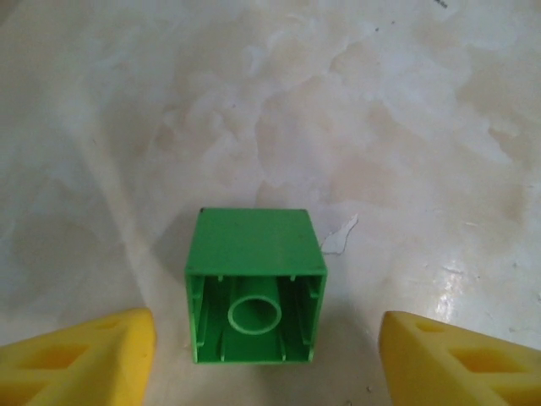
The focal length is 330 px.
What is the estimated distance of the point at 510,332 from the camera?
10.3 centimetres

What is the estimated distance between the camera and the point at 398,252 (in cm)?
10.8

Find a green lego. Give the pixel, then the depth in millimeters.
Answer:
[254,283], 80 millimeters

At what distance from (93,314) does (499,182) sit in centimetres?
14.1

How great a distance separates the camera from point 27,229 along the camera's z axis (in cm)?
10.3

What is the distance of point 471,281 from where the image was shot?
0.11 meters

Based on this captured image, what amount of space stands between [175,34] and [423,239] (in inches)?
4.60

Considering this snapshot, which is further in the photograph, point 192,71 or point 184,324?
point 192,71

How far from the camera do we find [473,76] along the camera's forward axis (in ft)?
0.42

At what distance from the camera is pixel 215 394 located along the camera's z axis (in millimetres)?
93

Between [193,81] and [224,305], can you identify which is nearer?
[224,305]

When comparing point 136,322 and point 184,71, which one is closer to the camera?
point 136,322

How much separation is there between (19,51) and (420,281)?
16.1 centimetres

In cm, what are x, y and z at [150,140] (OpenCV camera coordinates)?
(-3.9, -2.2, 11.3)

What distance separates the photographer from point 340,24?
13.2 centimetres

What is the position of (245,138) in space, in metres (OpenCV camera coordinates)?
(-0.007, -0.023, 0.116)

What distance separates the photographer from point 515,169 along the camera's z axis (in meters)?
0.12

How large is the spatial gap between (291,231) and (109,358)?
0.05 meters
